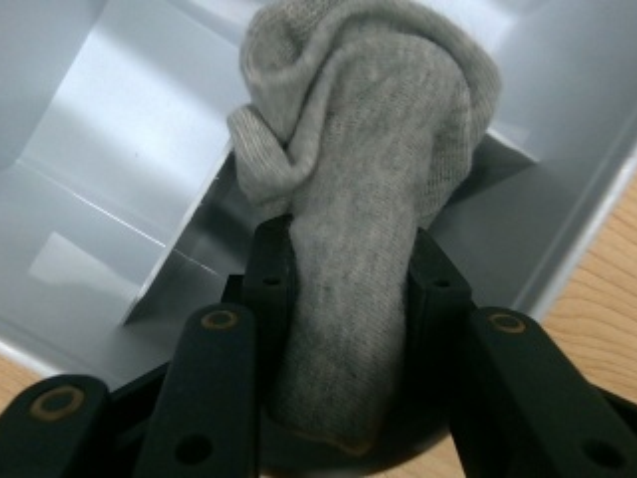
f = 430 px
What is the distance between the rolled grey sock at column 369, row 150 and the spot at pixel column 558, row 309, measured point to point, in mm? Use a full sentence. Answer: The 3D distance between the rolled grey sock at column 369, row 150 and the spot at pixel column 558, row 309 comes to 124 mm.
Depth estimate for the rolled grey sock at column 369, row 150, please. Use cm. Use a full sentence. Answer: The z-distance from the camera to the rolled grey sock at column 369, row 150 is 7.9 cm.
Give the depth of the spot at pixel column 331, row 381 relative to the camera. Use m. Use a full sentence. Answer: The range from the camera to the spot at pixel column 331, row 381 is 0.071 m.
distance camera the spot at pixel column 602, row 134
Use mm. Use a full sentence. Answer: The spot at pixel column 602, row 134 sits 84 mm from the camera.
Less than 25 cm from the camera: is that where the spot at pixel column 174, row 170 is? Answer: Yes
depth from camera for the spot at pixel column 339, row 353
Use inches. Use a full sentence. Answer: The range from the camera to the spot at pixel column 339, row 353 is 2.8 in.
